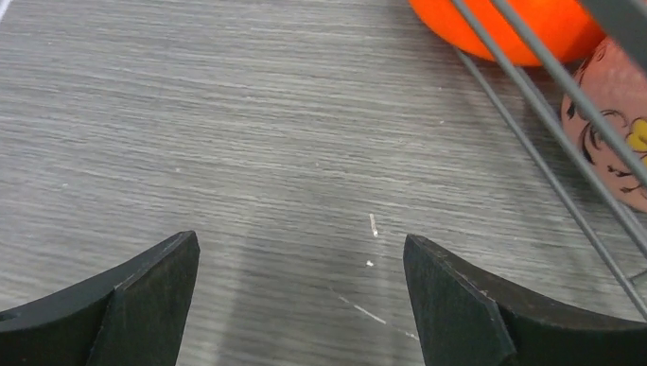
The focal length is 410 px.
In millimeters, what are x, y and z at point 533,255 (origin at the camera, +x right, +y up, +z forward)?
(90, -31, 178)

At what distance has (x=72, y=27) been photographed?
24.2cm

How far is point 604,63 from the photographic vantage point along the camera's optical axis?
14.7 cm

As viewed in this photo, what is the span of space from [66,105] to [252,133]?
4.29 inches

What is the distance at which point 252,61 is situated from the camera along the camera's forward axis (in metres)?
0.224

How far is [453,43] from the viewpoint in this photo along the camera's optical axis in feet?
0.616

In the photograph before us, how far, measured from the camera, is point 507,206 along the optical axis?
18.6cm

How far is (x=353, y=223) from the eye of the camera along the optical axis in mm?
187

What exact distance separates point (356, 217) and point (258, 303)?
0.058m

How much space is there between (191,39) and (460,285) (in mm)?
202

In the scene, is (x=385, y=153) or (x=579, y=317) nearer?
(x=579, y=317)

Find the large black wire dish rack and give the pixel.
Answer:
[625, 20]

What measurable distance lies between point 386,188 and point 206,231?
0.087 metres

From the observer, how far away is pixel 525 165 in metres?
0.193

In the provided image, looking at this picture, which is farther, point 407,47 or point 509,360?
point 407,47

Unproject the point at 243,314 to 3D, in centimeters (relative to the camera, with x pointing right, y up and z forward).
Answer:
(-3.5, -5.7, 17.4)

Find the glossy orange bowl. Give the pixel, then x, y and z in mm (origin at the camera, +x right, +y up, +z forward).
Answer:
(542, 4), at (84, 68, 161)

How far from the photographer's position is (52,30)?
243 millimetres
